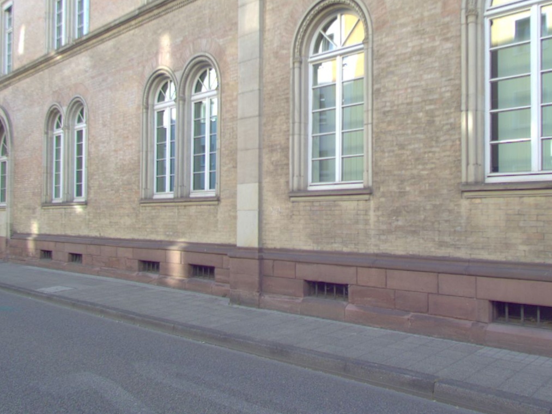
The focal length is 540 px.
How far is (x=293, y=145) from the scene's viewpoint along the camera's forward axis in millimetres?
8390

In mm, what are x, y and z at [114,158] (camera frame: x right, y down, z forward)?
(-3825, -1127, 12964)

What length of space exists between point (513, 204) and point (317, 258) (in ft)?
9.52

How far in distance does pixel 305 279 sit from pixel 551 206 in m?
3.58

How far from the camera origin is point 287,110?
8467 millimetres

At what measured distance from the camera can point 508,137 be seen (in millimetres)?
6760

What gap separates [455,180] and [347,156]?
188cm

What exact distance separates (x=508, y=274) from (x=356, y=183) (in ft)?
8.41

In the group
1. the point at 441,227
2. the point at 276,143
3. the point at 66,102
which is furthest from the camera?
the point at 66,102

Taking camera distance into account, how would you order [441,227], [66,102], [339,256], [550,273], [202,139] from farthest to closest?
[66,102], [202,139], [339,256], [441,227], [550,273]

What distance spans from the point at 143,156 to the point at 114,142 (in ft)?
4.59

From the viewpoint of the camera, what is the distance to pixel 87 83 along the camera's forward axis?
14.0 metres

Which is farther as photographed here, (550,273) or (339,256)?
(339,256)

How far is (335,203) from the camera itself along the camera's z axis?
7751 mm

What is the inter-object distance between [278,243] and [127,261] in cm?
508

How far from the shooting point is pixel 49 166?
1590cm

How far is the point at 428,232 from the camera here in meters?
6.72

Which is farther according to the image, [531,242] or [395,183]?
[395,183]

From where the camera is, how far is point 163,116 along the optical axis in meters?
12.4

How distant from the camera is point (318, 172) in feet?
28.4

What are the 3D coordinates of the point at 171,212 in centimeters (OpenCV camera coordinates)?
(-213, 10, 1124)

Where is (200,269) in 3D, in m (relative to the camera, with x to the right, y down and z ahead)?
(-1.49, 1.20, 10.80)

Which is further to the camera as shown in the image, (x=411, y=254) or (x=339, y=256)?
(x=339, y=256)
